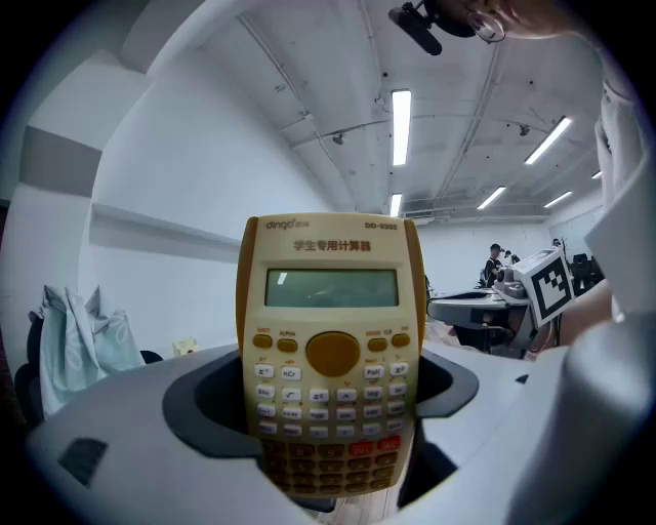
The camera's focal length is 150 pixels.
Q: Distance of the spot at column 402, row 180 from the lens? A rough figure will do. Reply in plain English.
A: About 3.5 m from the camera.
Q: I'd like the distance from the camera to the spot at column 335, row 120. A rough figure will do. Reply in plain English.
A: I'd estimate 1.6 m.
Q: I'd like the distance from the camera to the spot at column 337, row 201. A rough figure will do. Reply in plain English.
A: I'd estimate 4.0 m.
